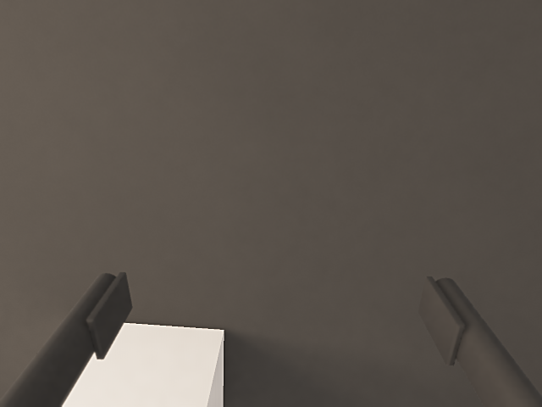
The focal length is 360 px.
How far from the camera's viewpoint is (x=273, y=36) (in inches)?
5.84

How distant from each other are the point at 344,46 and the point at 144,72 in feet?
0.285

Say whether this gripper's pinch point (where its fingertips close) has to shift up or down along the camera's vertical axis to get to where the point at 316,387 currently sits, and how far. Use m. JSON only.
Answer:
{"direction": "down", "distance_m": 0.090}

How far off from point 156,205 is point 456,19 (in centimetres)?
15.7

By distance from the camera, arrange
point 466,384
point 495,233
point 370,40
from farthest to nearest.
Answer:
point 466,384
point 495,233
point 370,40

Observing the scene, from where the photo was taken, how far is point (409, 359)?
212 mm

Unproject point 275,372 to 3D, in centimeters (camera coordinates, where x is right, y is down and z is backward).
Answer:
(0.3, 10.4, -22.0)

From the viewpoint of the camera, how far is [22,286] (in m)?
0.201

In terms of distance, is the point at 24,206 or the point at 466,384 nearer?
the point at 24,206

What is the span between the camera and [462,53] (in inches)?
5.84

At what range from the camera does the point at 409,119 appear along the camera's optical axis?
15.9cm

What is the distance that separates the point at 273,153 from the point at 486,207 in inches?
4.24

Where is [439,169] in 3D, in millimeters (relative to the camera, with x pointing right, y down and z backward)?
(80, -16, -167)

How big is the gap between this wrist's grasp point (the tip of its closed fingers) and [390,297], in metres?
0.116

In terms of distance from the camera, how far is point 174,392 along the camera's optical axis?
0.167m

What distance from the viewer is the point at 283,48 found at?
150 millimetres

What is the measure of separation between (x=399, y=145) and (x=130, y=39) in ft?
0.416

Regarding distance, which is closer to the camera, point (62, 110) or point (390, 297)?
point (62, 110)

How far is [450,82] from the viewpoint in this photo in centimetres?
15.3

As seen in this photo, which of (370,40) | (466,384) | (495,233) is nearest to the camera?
(370,40)

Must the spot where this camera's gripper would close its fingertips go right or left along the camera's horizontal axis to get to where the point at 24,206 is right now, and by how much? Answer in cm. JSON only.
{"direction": "left", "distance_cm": 12.8}

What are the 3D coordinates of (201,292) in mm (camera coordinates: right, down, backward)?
(-39, 50, -199)

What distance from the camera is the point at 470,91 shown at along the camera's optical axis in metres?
0.154

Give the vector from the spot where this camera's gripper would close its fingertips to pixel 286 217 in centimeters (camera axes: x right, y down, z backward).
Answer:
(0.7, -1.8, -7.7)

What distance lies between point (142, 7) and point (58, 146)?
0.250 ft

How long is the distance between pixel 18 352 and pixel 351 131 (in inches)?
9.38
